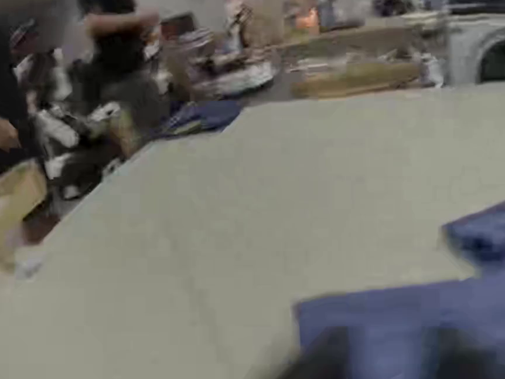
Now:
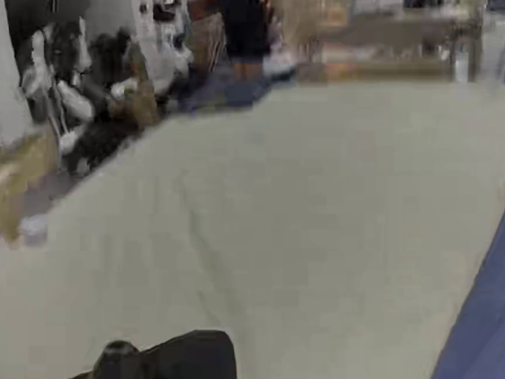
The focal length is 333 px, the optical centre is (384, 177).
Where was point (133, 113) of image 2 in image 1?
[115, 136]
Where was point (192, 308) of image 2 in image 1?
[182, 325]
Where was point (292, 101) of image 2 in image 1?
[267, 118]
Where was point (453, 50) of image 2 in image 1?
[424, 52]
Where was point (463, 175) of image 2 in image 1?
[431, 179]
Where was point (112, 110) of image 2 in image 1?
[94, 135]
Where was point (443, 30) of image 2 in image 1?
[410, 35]
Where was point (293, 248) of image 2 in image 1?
[272, 261]
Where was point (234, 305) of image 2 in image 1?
[221, 318]
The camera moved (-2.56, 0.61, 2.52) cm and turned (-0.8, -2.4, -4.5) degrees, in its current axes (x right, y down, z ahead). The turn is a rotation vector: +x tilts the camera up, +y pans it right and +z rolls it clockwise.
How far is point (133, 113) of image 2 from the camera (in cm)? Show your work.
Same point in image 1: (115, 136)
Lens distortion: too large to triangulate
Depth by eye: about 231.4 cm
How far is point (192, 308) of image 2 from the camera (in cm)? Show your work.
Same point in image 1: (182, 325)
Lens distortion: too large to triangulate
Depth by eye: about 32.6 cm
